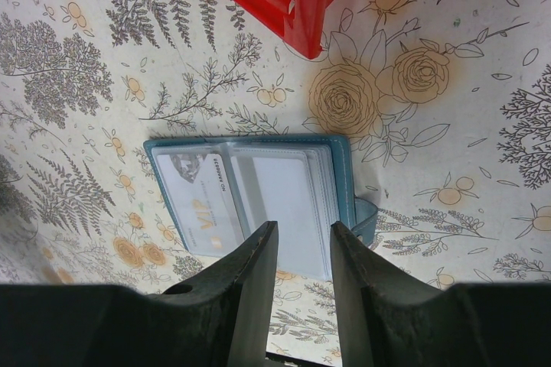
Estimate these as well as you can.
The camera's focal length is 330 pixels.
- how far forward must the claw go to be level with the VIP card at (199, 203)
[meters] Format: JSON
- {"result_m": 0.065}
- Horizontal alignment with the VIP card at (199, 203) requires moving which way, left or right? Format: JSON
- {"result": "left"}
